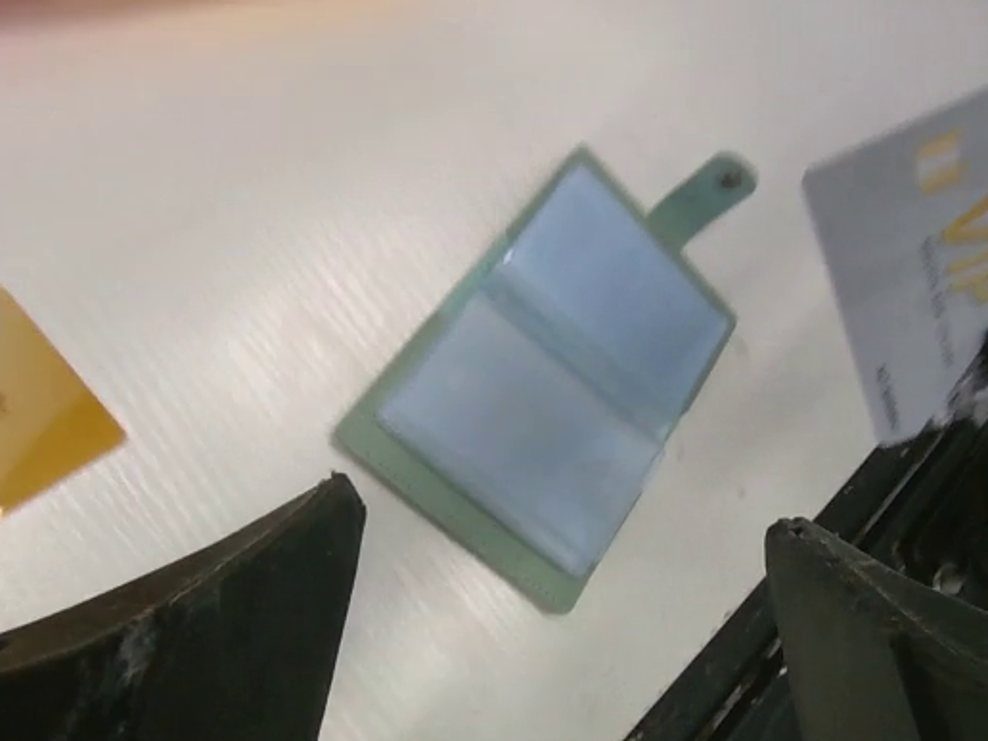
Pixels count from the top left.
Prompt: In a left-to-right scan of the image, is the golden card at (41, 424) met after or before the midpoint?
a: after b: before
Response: b

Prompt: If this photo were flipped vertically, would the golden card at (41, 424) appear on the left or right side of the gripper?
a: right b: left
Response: b

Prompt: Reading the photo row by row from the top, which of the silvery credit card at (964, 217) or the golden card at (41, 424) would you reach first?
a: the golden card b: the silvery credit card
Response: b

